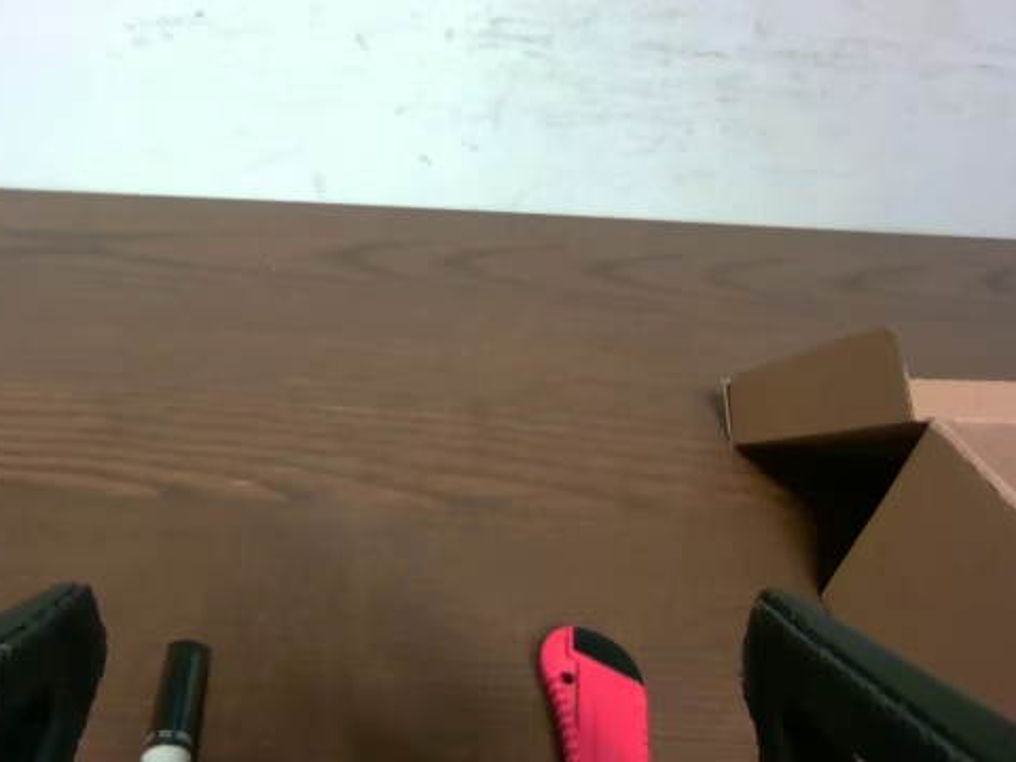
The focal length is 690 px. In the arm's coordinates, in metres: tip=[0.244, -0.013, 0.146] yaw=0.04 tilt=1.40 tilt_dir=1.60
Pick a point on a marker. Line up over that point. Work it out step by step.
Marker: at (178, 712)
Going straight down, the gripper lands: below the image
Gap right in the image ≈ -0.070 m
Gap up in the image ≈ 0.062 m
Image right, in the arm's axes = (cos(yaw), sin(yaw)) = (cos(0.04), sin(0.04)) = (0.999, 0.040)
Image up, in the arm's axes = (-sin(yaw), cos(yaw)) = (-0.040, 0.999)
Move = gap right · image right + gap up · image up = -0.070 · (0.999, 0.040) + 0.062 · (-0.040, 0.999) = (-0.072, 0.059) m
Goal = tip + move = (0.244, -0.013) + (-0.072, 0.059) = (0.172, 0.046) m
Length of the move = √((-0.072)² + 0.059²) = 0.093 m
Lined up before the move (within 0.02 m)? 0.093 ≥ 0.02, so no
